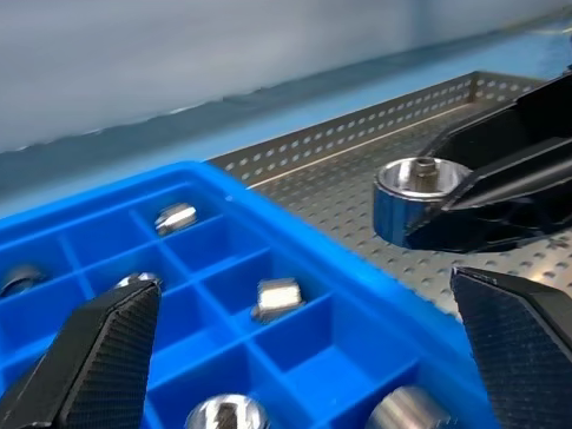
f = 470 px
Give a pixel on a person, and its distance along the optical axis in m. There isn't a person in this view.
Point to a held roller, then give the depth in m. (x=419, y=185), 0.15 m
